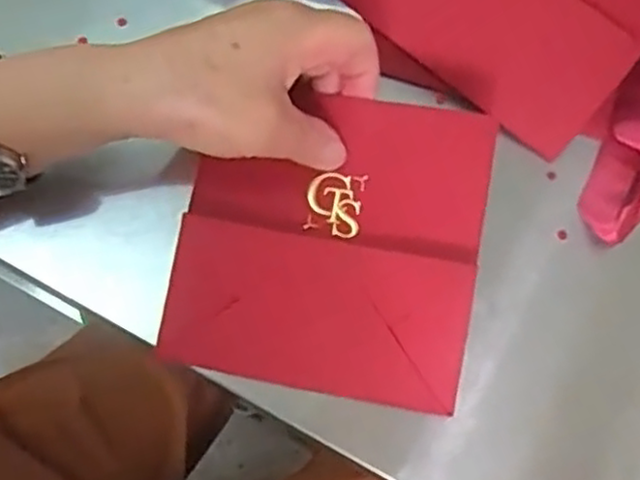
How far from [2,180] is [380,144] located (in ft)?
0.574

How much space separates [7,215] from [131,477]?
0.780ft

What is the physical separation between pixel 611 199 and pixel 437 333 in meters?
0.124

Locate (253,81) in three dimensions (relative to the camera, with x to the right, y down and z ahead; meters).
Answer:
(-0.028, -0.066, 0.297)

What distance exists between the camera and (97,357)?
1.709ft

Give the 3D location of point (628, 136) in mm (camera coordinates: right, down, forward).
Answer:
(158, -53, 374)

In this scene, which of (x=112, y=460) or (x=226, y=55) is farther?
(x=112, y=460)

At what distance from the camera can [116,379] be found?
0.519 metres

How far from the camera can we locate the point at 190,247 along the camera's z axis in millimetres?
335

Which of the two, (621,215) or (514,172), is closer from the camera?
(621,215)

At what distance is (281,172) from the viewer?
1.133ft

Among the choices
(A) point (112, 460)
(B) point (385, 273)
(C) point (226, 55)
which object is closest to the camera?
(C) point (226, 55)

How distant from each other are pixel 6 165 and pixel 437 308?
20.0cm

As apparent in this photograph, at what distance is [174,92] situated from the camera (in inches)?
11.29

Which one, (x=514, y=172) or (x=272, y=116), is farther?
(x=514, y=172)

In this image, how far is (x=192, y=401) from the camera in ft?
1.712

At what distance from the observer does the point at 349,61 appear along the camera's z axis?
0.325 m

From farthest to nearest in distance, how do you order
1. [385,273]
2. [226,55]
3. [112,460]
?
[112,460], [385,273], [226,55]

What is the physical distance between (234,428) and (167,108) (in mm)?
804

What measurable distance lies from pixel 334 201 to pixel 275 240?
37 millimetres

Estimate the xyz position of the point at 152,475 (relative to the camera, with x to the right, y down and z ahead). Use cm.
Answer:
(-12.2, 17.2, 51.4)

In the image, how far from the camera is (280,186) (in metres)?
0.348

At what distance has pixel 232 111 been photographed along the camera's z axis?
0.970 ft
